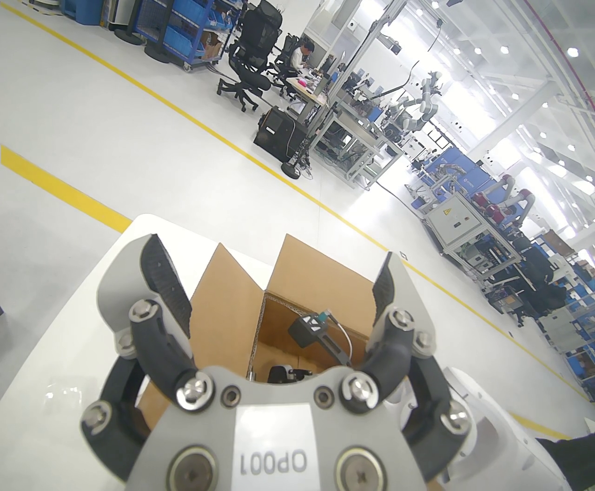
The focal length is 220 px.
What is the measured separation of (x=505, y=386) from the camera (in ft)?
7.933

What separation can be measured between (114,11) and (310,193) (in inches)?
119.15

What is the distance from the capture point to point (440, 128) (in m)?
5.722

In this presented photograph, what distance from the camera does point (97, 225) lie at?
40.58 inches

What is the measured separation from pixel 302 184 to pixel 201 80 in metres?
1.974

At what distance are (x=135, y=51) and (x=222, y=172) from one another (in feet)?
6.654

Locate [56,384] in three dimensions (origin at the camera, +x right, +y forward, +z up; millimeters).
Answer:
(-313, 279, -199)

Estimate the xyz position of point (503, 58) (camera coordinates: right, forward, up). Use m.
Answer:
(5.229, 4.608, 4.324)

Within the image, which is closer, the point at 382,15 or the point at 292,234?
the point at 292,234

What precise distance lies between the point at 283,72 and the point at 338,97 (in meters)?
0.888

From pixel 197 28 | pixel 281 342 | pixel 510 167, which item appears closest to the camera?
pixel 281 342

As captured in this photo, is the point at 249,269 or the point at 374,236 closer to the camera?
the point at 249,269

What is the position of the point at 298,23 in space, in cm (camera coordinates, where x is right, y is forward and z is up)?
(35.4, 468.9, 486.1)

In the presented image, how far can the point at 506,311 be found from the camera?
13.636 feet

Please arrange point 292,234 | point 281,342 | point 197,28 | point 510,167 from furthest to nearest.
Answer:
point 510,167
point 197,28
point 292,234
point 281,342

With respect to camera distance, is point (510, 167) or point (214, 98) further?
point (510, 167)

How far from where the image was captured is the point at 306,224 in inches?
83.65

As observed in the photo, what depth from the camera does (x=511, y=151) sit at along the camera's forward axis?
18.011 ft

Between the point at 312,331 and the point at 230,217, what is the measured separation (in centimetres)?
139.9

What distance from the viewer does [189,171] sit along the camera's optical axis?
1662 mm

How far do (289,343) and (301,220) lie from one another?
67.15 inches

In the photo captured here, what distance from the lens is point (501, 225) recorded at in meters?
3.861

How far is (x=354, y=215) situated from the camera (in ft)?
9.601
